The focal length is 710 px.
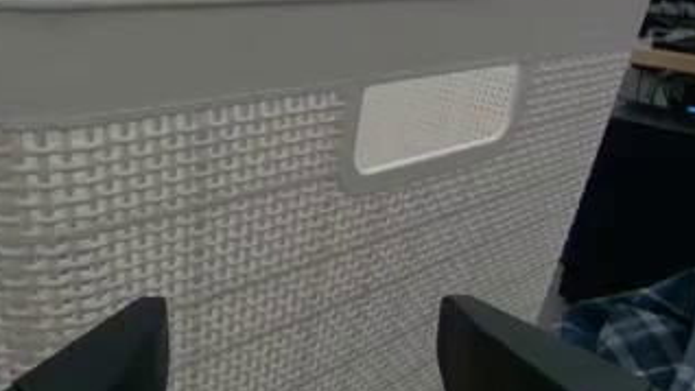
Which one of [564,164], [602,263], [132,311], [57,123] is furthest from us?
[602,263]

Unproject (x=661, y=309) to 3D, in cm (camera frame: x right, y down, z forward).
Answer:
(13.3, 4.9, 32.8)

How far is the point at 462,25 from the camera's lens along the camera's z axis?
212 mm

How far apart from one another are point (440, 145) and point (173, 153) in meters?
0.27

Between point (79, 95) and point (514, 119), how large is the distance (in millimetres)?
158

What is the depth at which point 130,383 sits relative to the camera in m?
0.08

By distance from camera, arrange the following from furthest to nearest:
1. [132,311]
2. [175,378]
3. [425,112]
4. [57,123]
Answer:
[425,112] > [175,378] > [57,123] > [132,311]

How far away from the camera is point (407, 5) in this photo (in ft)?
0.63

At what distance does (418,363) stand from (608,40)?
138 millimetres

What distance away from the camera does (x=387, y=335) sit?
0.825 ft

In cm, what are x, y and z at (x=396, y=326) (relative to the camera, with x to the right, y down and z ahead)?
(1.6, 4.6, 25.2)

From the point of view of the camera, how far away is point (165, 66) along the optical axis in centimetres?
14.9

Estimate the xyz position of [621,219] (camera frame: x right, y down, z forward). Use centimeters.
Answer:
(72.7, 6.6, 204.5)

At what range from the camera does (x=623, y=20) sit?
0.28 m

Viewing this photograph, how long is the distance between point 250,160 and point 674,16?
2.41 metres

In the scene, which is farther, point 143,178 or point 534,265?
point 534,265

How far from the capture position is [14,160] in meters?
0.14

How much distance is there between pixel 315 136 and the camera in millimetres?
189

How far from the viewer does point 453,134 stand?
0.41 m

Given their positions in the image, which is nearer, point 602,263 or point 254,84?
point 254,84

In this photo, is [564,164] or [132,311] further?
[564,164]

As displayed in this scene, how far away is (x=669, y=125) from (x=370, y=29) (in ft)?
6.34

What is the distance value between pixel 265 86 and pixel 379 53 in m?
0.04
